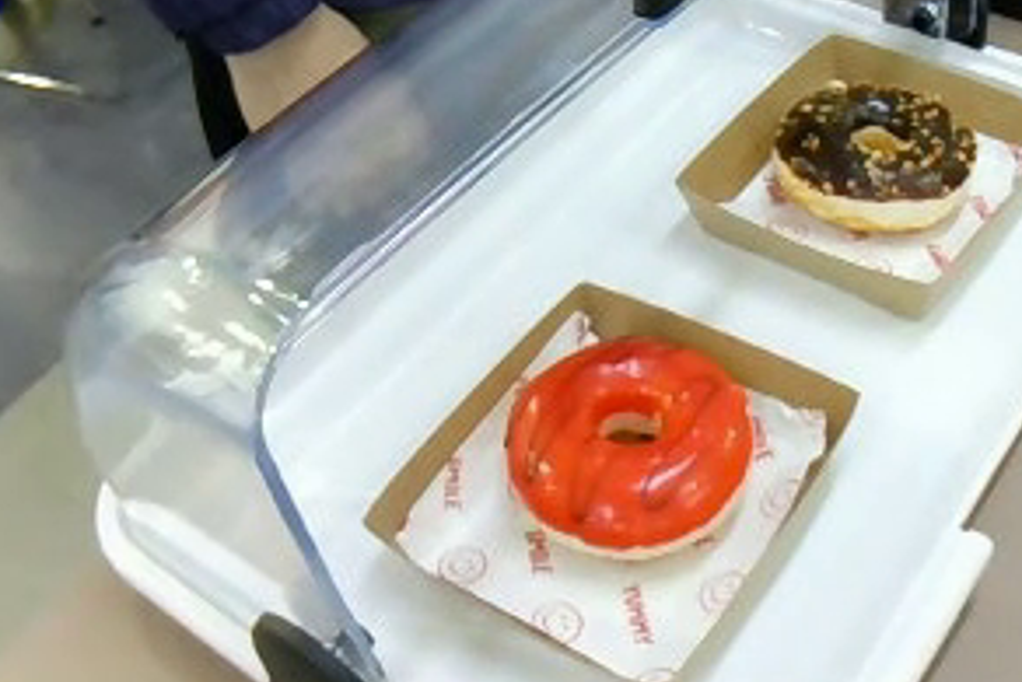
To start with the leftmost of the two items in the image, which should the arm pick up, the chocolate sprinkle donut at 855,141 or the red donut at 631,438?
The red donut.

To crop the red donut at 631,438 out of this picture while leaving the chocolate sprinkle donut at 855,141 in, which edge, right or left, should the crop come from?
Left.

